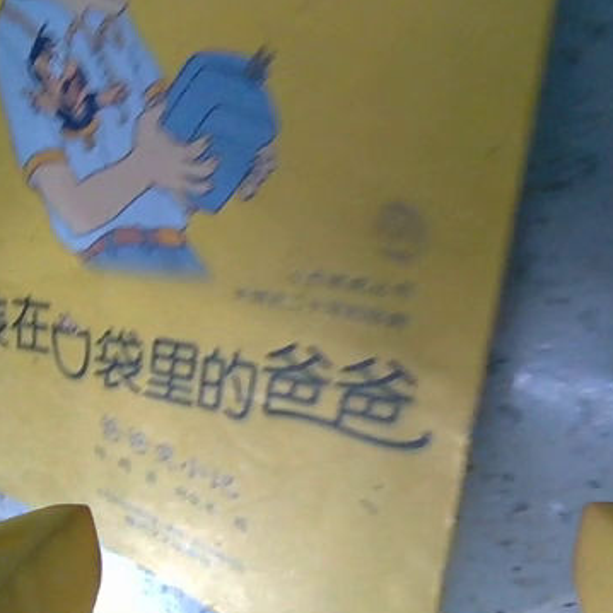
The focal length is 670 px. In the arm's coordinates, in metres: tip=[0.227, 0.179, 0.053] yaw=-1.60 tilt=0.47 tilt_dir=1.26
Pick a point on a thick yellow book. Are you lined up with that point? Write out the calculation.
Thick yellow book: at (222, 108)
Spot straight below the gripper: (410, 434)
Gap right in the picture ~ -0.035 m
Gap up in the picture ~ 0.055 m
Picture right, in the arm's axes = (cos(yaw), sin(yaw)) = (cos(-1.60), sin(-1.60)) = (-0.029, -1.000)
Picture up, in the arm's axes = (-sin(yaw), cos(yaw)) = (1.000, -0.029)
Move = gap right * picture right + gap up * picture up = -0.035 * (-0.029, -1.000) + 0.055 * (1.000, -0.029) = (0.056, 0.033) m
Target = tip + move = (0.227, 0.179) + (0.056, 0.033) = (0.283, 0.212) m
Length of the move = sqrt(0.056**2 + 0.033**2) = 0.065 m
Lined up (within 0.02 m)? 0.065 >= 0.02, so no
